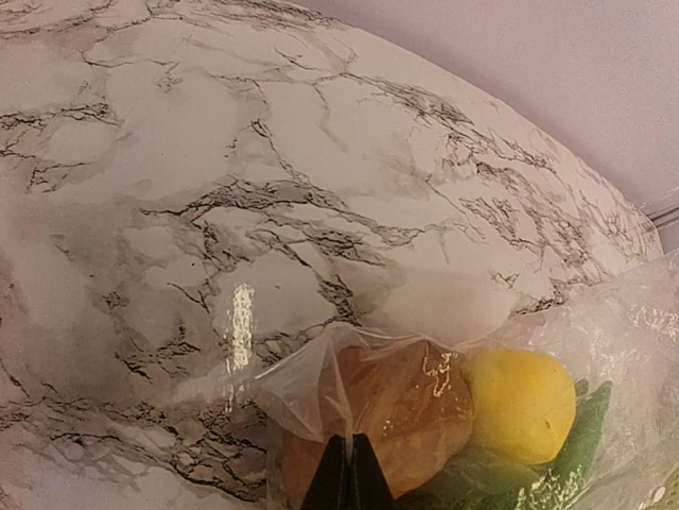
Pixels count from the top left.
From the surface at (380, 248) to the surface at (291, 157) it is 7.1 centimetres.
The distance between the lens and the surface at (291, 157) is 19.1 centimetres.
The surface at (202, 60) is at a depth of 18.3 centimetres.
The surface at (380, 248) lies at roughly 19.9 centimetres from the camera.
Depth-wise, of the surface at (609, 228) and the surface at (189, 118), the nearer is the surface at (189, 118).
The range from the camera to the surface at (377, 404) is 11.9 centimetres.
